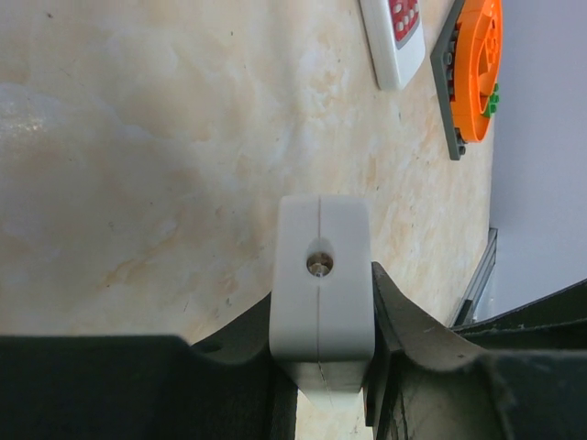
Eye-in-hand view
From where the camera sits, does pixel (2, 126) lie nearer than pixel (203, 200)? Yes or no?
yes
how far between pixel (111, 192) and pixel (2, 126)
Use a full sentence.
The straight-line distance between pixel (111, 192) and pixel (2, 126) is 3.0 centimeters.
depth from camera for pixel (210, 127)
Use a full sentence.
Pixel (210, 127) has a depth from the camera of 14.9 centimeters.
Estimate how far from the lens pixel (111, 192) is. Use a full sentence.
From the viewpoint of this photo, pixel (111, 192) is 12.3 centimeters away.
I'd like to know which is nearer the camera: pixel (333, 383) or pixel (469, 170). Use a full sentence.
Of pixel (469, 170) and pixel (333, 383), the one nearer the lens is pixel (333, 383).
Estimate how far from the lens pixel (359, 33) is. Use a full sentence.
In camera coordinates, pixel (359, 33) has a depth of 22.5 centimeters.
Measure pixel (333, 383) to pixel (210, 127), straight line. Use a full sentence.
A straight line from pixel (333, 383) to pixel (210, 127) would be 9.9 centimeters long.
Distance from pixel (469, 170) to pixel (359, 33)? Use a full sentence.
From pixel (359, 33) to pixel (469, 170) it is 32.1 centimeters.
